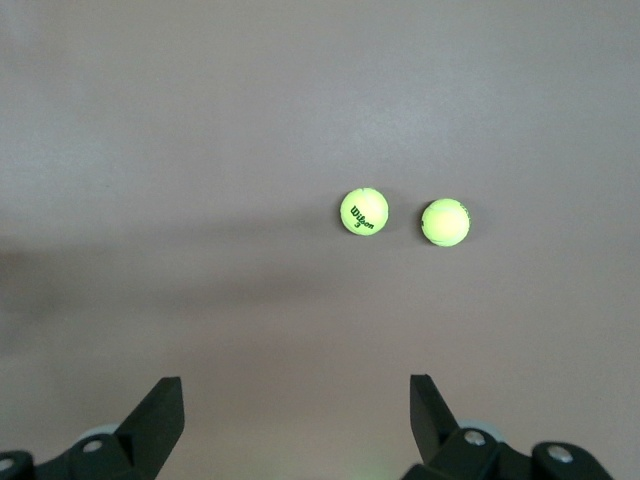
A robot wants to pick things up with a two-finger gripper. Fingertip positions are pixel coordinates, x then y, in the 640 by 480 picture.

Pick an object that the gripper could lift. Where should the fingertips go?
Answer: [[428, 247], [458, 194]]

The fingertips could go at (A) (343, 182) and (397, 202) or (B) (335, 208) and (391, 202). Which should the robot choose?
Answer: B

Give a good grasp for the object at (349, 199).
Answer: [[338, 228], [389, 193]]

